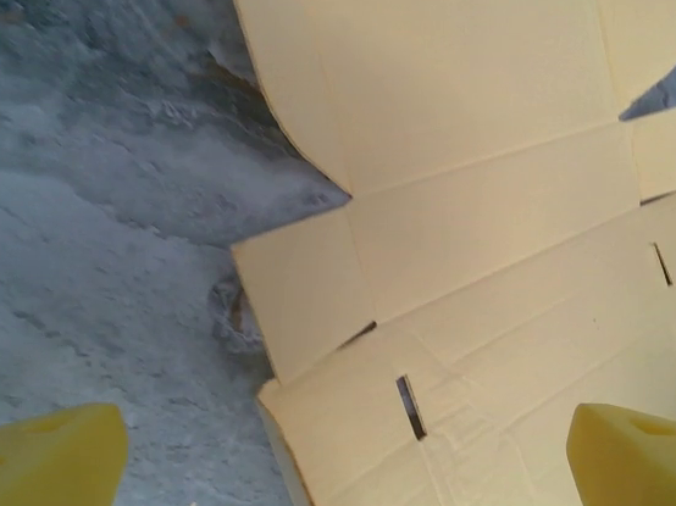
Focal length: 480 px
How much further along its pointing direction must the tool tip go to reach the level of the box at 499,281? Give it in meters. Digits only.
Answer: 0.085
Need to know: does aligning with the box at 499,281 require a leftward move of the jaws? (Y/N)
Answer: N
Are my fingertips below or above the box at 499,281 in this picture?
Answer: below
